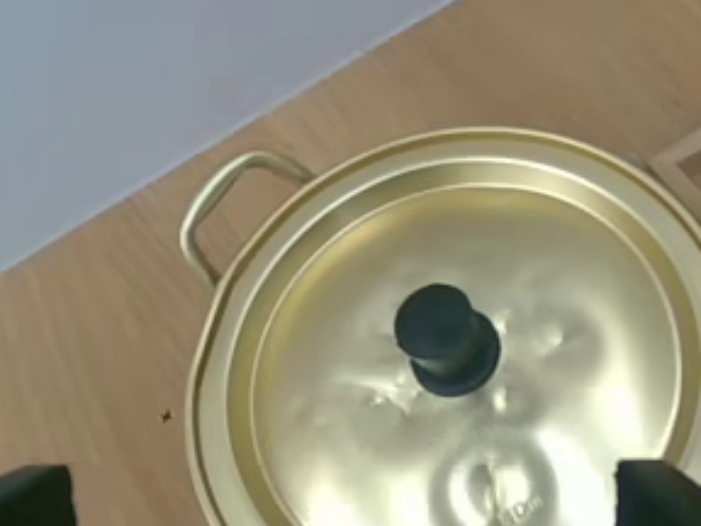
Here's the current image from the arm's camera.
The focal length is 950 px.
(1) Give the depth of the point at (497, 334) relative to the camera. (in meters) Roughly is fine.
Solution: 0.28 meters.
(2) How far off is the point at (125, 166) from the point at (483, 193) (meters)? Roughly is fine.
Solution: 0.20 meters.
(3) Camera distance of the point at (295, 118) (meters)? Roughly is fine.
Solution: 0.45 meters.
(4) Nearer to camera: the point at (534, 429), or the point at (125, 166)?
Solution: The point at (534, 429).
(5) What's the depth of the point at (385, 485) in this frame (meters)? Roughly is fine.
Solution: 0.27 meters.
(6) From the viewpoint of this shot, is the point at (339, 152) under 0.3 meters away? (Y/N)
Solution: N.
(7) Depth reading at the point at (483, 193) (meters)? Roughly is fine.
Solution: 0.32 meters.
